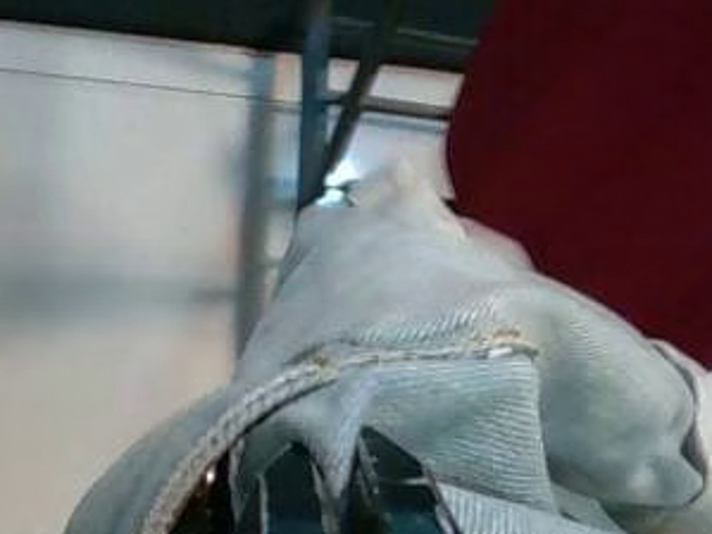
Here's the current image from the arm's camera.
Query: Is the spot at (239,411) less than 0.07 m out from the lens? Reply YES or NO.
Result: NO.
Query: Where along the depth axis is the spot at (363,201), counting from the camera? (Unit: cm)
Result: Estimated at 19.5 cm.
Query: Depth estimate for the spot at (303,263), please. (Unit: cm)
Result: Roughly 18.7 cm.
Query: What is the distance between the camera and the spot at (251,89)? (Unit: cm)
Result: It's roughly 115.5 cm from the lens.
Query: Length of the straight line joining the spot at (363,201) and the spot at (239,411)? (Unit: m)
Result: roughly 0.099 m
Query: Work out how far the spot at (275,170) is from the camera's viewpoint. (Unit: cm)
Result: Roughly 108.0 cm from the viewpoint.
